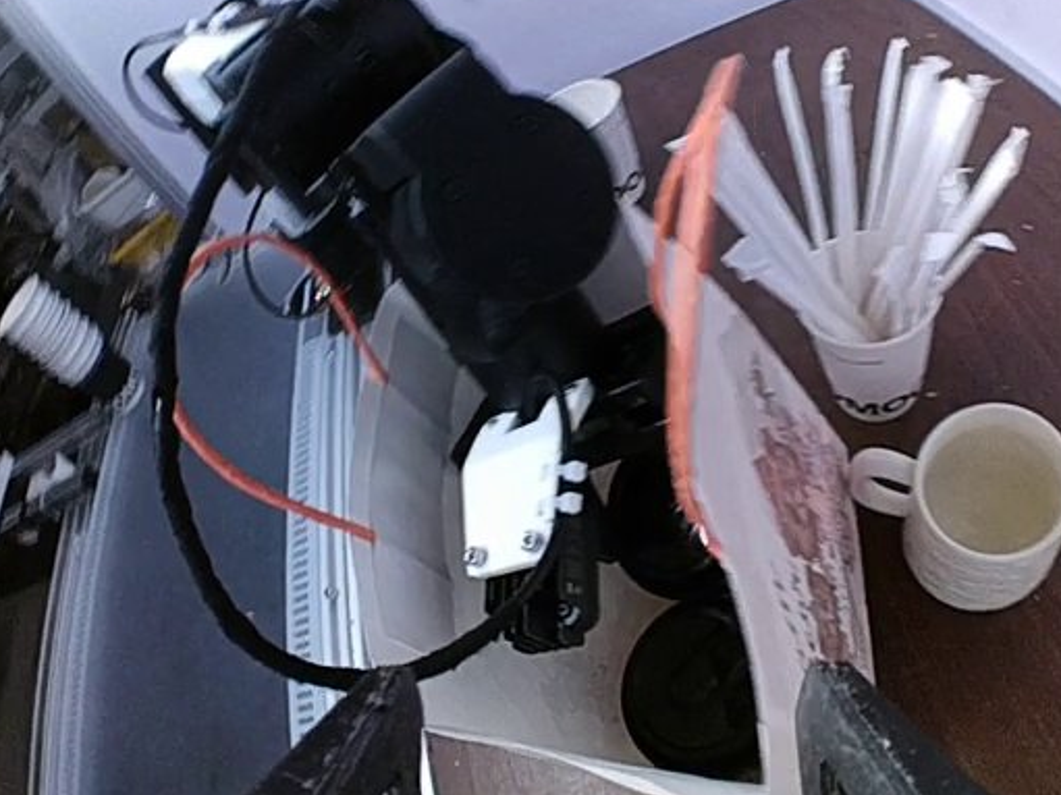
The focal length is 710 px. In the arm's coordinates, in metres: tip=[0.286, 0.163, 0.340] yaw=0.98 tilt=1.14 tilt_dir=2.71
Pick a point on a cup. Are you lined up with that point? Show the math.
Cup: at (987, 509)
Where the gripper would land, going straight down: (803, 779)
Gap right in the image ≈ 0.136 m
Gap up in the image ≈ 0.139 m
Image right, in the arm's axes = (cos(yaw), sin(yaw)) = (cos(0.98), sin(0.98)) = (0.557, 0.830)
Image up, in the arm's axes = (-sin(yaw), cos(yaw)) = (-0.830, 0.557)
Move = gap right * image right + gap up * image up = 0.136 * (0.557, 0.830) + 0.139 * (-0.830, 0.557) = (-0.040, 0.190) m
New position = tip + move = (0.286, 0.163) + (-0.040, 0.190) = (0.246, 0.353) m
Length of the move = sqrt((-0.040)^2 + 0.190^2) = 0.194 m
Lined up (within 0.02 m)? 0.194 >= 0.02, so no
